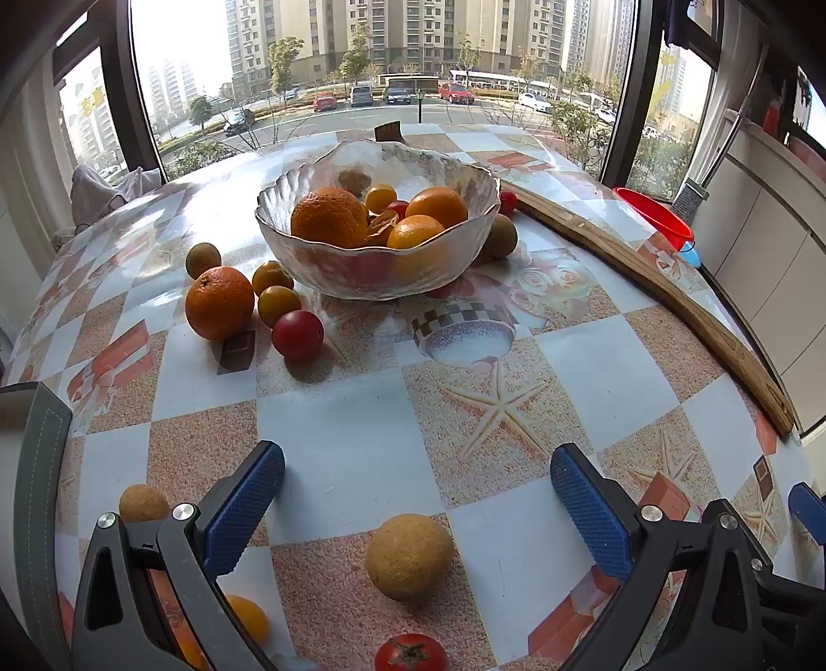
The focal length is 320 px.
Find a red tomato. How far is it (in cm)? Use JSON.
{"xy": [299, 334], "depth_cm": 12.8}
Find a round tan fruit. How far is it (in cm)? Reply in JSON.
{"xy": [410, 557], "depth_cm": 7.7}
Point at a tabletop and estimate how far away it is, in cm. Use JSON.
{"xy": [361, 449], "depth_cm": 11.6}
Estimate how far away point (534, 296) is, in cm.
16.4
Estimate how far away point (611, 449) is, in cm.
11.2
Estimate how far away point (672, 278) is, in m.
0.177
